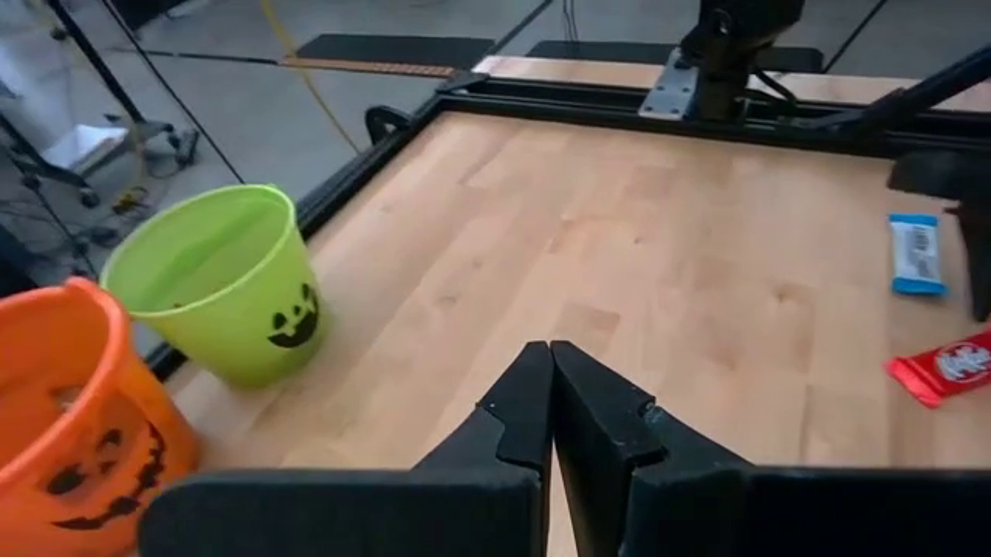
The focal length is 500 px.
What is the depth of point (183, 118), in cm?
309.2
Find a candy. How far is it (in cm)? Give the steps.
Position in the image: (948, 370)
Opposite edges: (938, 348), (951, 395)
Span in pixels = sqrt((951 - 938)**2 + (395 - 348)**2) = 49 px
Physical span ~ 3.2 cm
Distance = focal length * physical span / span in pixels = 500 * 3.2 / 49 = 32.7 cm
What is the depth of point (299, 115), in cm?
288.7
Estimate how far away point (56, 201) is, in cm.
253.6
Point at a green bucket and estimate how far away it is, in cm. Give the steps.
Position in the image: (208, 273)
Opposite edges: (163, 212), (312, 353)
Span in pixels = sqrt((312 - 163)**2 + (353 - 212)**2) = 205 px
Physical span ~ 16.9 cm
Distance = focal length * physical span / span in pixels = 500 * 16.9 / 205 = 41.2 cm
